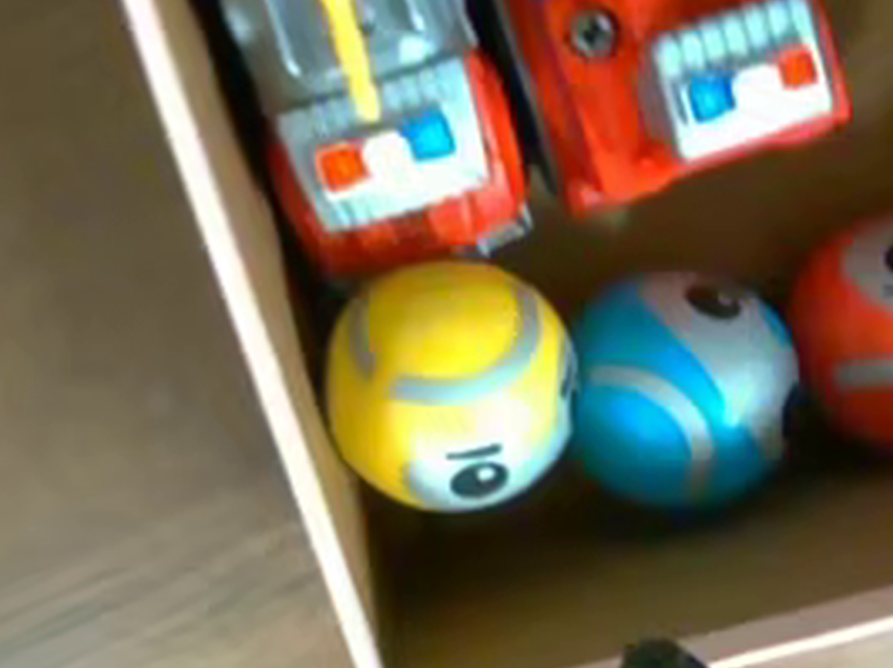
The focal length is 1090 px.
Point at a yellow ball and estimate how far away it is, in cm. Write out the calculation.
Position in the image: (454, 364)
Opposite edges: (327, 386), (572, 386)
Apparent size = 572 − 327 = 245 px
Real size ≈ 5.4 cm
Distance from the camera = focal length × real size ÷ apparent size = 1090 × 5.4 ÷ 245 = 24.0 cm
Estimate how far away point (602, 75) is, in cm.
23.3
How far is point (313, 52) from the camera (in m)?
0.226
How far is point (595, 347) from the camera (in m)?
0.254
